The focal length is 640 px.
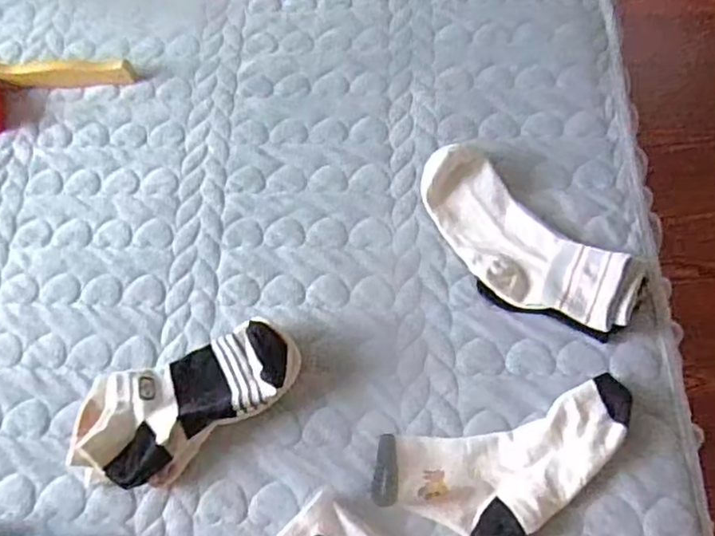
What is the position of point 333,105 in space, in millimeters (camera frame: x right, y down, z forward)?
(-26, -181, 718)

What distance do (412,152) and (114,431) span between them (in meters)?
0.389

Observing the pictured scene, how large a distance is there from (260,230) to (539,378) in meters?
0.309

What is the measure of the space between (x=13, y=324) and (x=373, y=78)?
1.482 feet

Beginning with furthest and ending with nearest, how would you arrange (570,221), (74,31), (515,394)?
(74,31) → (570,221) → (515,394)

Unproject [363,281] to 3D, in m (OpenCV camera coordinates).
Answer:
(0.006, 0.013, 0.618)

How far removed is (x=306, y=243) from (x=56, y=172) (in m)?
0.301

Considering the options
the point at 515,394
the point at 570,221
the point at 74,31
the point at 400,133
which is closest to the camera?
the point at 515,394

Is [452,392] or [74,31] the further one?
[74,31]

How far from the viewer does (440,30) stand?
743 mm

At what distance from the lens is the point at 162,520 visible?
0.537 meters

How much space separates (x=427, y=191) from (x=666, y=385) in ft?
0.902

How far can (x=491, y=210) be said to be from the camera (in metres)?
0.611

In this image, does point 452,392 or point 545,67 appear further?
point 545,67

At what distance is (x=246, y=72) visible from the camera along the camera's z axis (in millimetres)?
757

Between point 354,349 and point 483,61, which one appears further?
point 483,61

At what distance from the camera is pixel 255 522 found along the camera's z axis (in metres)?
0.526

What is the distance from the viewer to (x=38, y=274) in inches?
26.32

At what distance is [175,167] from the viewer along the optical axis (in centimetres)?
70.9

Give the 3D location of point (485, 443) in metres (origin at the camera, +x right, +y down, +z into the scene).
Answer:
(0.105, 0.145, 0.522)

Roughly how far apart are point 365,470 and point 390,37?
490 mm

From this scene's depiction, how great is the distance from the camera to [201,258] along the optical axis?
65.3cm

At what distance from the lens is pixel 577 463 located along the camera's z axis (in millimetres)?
492
